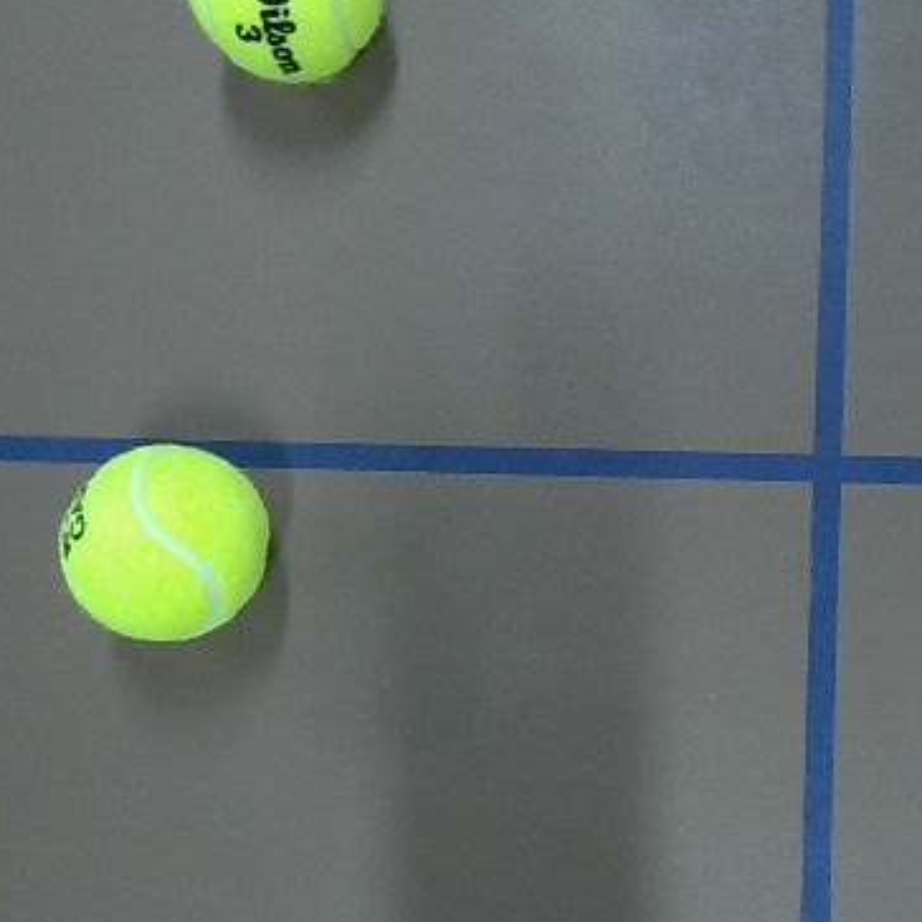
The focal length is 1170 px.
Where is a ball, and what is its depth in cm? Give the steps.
Location: (165, 540)
Edges: (165, 444), (165, 642)
Span in the image = 642 - 444 = 198 px
True span: about 6.6 cm
Distance = focal length * true span / span in the image = 1170 * 6.6 / 198 = 39.0 cm
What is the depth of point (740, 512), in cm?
42.3
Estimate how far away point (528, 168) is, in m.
0.442
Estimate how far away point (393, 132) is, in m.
0.448
